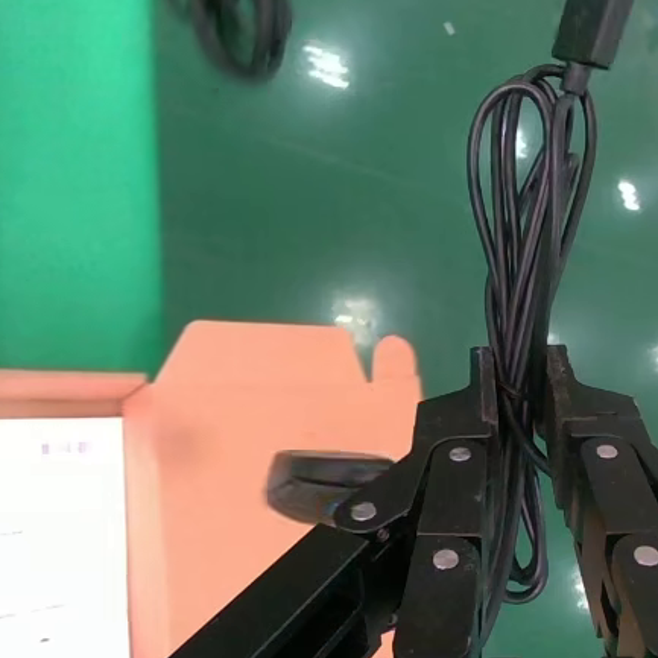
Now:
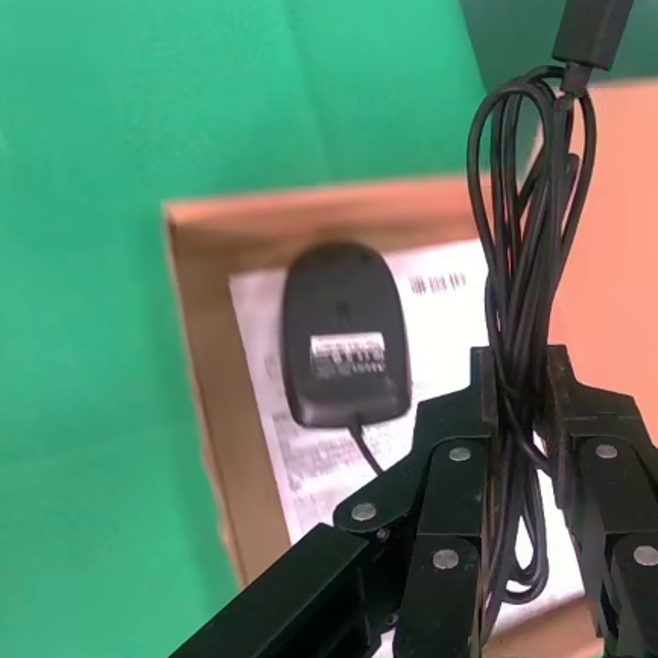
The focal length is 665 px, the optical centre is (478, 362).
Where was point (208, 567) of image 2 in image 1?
out of view
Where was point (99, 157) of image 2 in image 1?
out of view
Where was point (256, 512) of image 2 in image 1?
out of view
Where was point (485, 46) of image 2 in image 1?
[174, 260]
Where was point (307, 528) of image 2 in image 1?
out of view
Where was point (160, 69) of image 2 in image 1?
out of view
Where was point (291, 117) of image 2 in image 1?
out of view
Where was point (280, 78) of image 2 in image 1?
out of view
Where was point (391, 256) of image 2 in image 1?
[27, 421]
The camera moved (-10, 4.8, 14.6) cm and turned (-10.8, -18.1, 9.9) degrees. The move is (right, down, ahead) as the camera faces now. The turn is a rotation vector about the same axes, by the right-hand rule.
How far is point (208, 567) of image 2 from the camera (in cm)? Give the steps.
Same point in image 1: out of view, so can't triangulate
Depth ≈ 30.8 cm
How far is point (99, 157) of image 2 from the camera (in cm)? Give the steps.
Same point in image 1: out of view, so can't triangulate
Depth ≈ 32.8 cm
